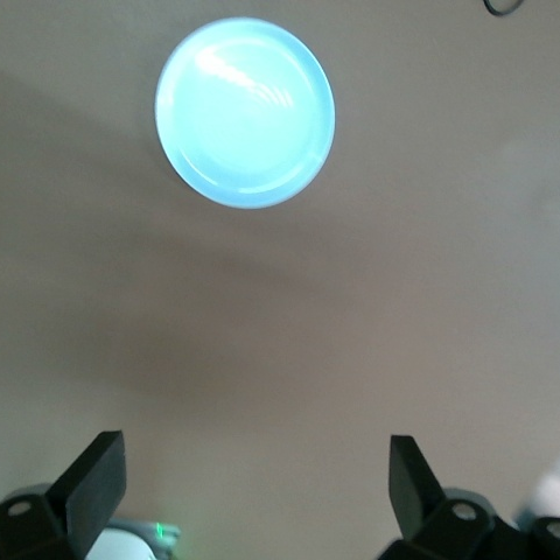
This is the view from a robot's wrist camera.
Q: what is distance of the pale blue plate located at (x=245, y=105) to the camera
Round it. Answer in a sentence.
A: The photo places the pale blue plate located at (x=245, y=105) at a depth of 0.48 metres.
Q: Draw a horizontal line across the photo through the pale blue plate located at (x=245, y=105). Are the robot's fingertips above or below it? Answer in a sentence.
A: The robot's fingertips appear below the pale blue plate located at (x=245, y=105) in the photo.
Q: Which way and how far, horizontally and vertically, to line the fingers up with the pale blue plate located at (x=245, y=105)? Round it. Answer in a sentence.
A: Aligning the claw with the pale blue plate located at (x=245, y=105) in the tool frame takes 0.03 metres to the left and 0.21 metres up.
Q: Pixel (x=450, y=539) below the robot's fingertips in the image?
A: Yes.
